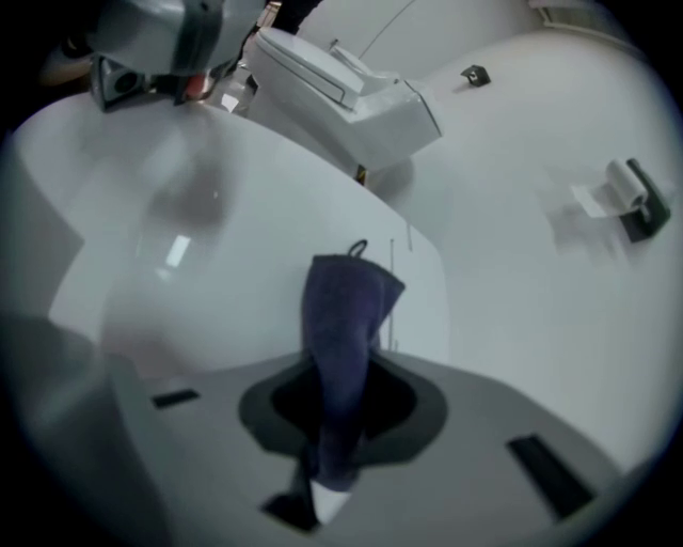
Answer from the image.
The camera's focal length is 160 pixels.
**Range to the cloth at (344, 311) (inches)? Just the number.**
3.5

**quick q: pixel (459, 348) farther from cam than pixel (344, 319)? (Y/N)**
Y

**From this vantage point, how far off is pixel (305, 246) (inches)? Just the number.**
4.4

